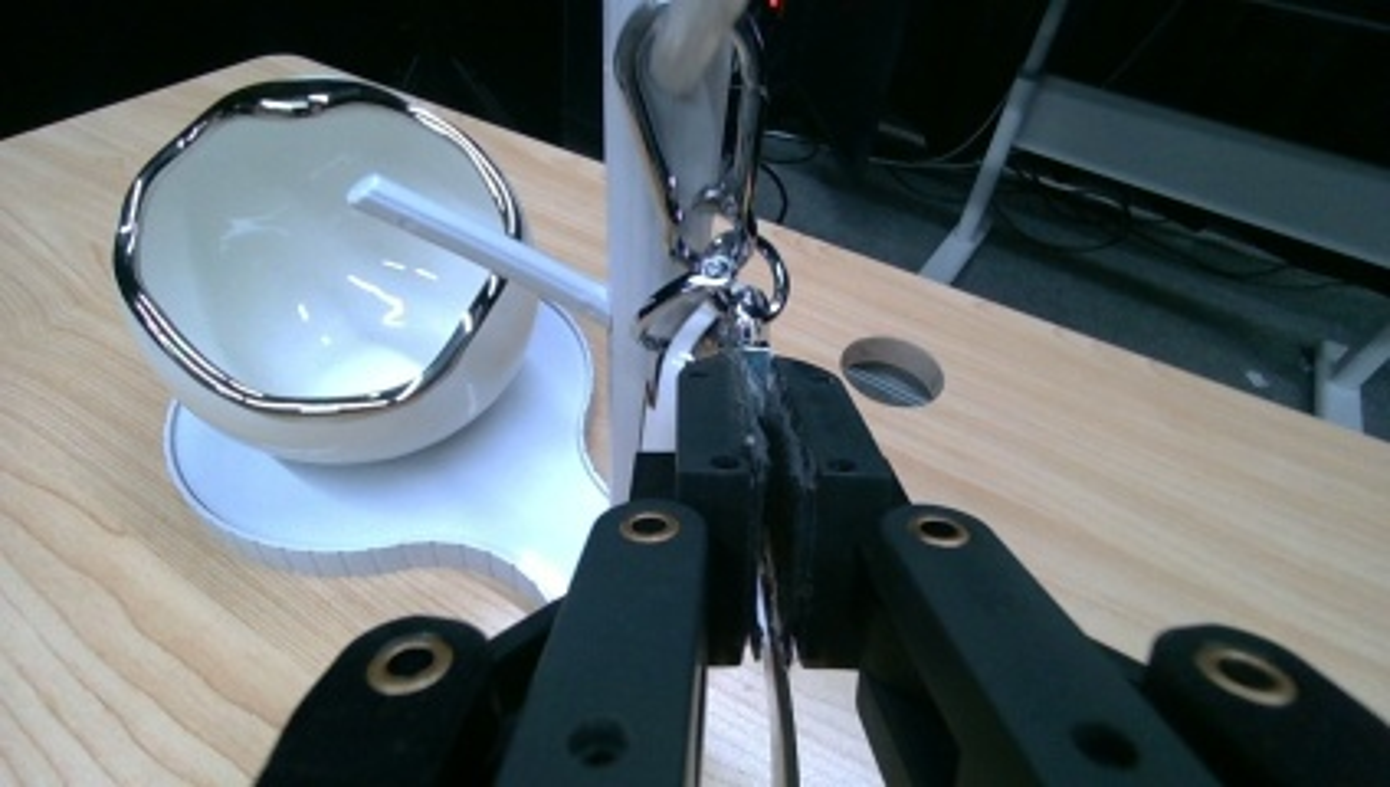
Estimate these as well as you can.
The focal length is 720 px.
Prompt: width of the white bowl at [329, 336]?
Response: The white bowl at [329, 336]: about 13.2 cm.

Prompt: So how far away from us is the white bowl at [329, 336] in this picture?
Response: Close to 28.8 cm.

